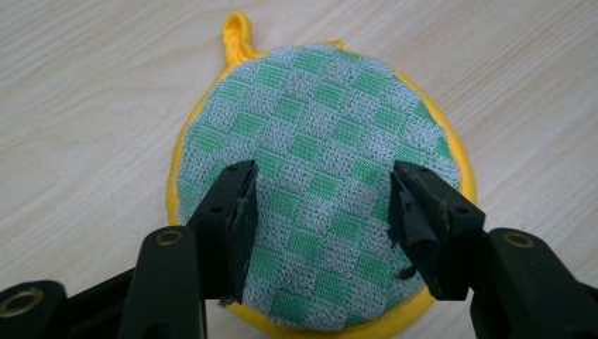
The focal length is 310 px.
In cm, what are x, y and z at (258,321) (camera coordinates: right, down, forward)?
(-1.5, 5.7, 11.5)

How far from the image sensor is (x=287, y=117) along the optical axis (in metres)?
0.117

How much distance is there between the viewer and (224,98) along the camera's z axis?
0.119 metres

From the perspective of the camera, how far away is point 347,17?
15.9cm

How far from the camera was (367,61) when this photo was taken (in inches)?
4.80

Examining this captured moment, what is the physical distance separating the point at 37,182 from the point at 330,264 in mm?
140

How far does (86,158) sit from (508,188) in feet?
0.646

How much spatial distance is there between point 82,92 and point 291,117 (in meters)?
0.112

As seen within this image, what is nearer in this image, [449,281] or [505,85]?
[449,281]

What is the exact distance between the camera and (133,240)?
135 mm

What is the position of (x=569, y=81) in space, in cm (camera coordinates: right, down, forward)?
(13.3, -4.3, 14.9)

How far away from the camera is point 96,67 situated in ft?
0.507

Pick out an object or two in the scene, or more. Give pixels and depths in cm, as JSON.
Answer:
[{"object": "checked cloth", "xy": [318, 163], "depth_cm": 11.2}]

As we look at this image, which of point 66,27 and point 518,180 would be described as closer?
point 518,180

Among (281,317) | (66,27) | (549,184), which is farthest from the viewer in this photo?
(66,27)

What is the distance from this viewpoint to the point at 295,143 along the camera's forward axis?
0.114 m

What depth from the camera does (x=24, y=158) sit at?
144 millimetres

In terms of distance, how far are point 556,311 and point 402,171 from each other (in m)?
0.046
